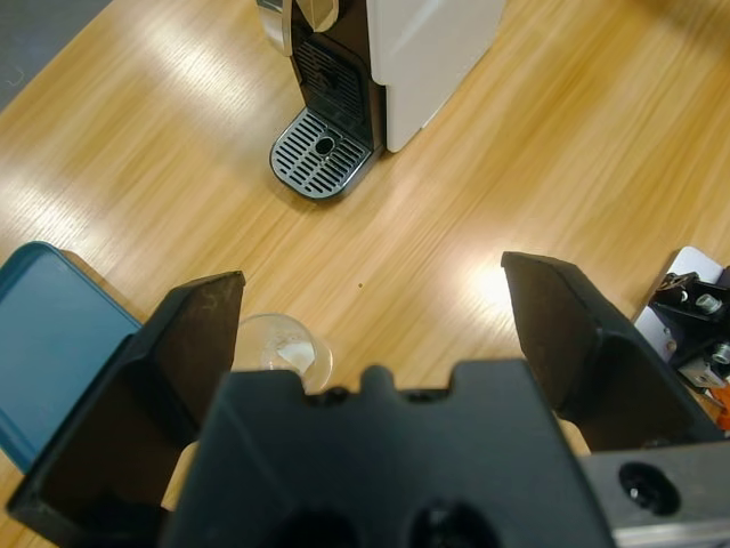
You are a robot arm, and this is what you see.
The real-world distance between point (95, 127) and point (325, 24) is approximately 0.330m.
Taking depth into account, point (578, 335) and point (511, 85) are 0.375m apart.
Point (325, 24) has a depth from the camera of 0.197m.
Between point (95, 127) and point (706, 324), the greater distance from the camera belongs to point (95, 127).
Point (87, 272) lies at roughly 0.341m from the camera.
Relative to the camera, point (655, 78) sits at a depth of 0.353m.
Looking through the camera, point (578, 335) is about 0.081m away.
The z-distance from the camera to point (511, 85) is 0.358m.
